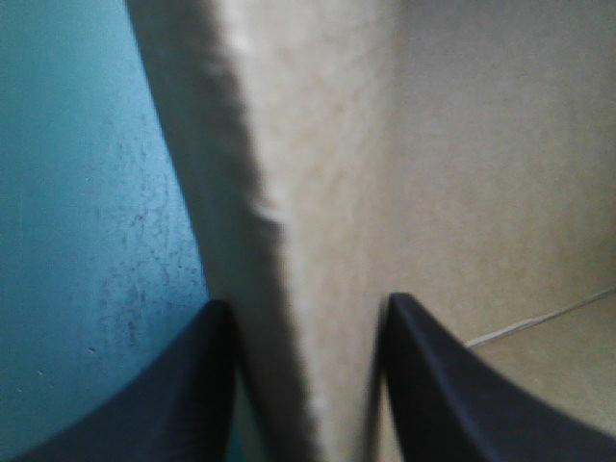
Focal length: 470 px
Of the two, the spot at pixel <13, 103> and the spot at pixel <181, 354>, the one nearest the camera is the spot at pixel <181, 354>.
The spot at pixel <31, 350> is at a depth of 11.5 inches.
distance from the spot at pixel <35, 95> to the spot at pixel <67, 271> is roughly 5.3 inches
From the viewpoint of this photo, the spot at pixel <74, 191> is 13.2 inches away.
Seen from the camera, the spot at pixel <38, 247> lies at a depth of 12.4 inches.
